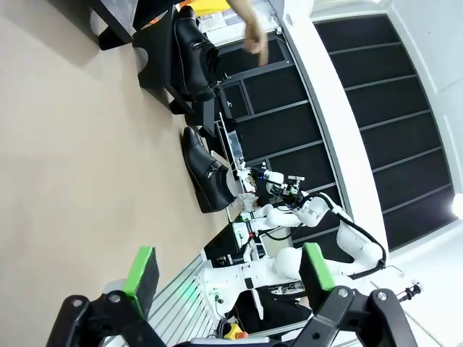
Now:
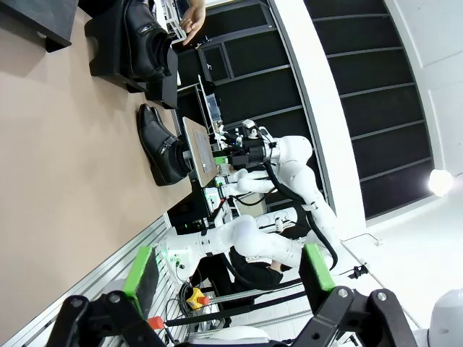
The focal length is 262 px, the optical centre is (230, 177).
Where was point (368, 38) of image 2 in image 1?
[383, 68]
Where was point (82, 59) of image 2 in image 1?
[132, 68]
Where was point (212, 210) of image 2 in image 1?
[240, 246]
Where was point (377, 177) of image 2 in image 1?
[399, 208]
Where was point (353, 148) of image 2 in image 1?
[374, 180]
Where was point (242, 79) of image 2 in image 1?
[263, 116]
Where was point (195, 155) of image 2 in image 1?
hidden
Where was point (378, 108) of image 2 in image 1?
[397, 138]
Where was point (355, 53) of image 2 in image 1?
[371, 84]
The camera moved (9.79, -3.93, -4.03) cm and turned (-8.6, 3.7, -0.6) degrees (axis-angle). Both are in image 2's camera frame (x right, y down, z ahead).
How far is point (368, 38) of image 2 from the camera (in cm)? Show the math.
Match in image 1: (383, 68)
Lens distortion: too large to triangulate
Depth ≈ 461.3 cm
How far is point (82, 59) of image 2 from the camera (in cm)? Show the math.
Match in image 1: (132, 68)
Lens distortion: too large to triangulate
Depth ≈ 49.3 cm
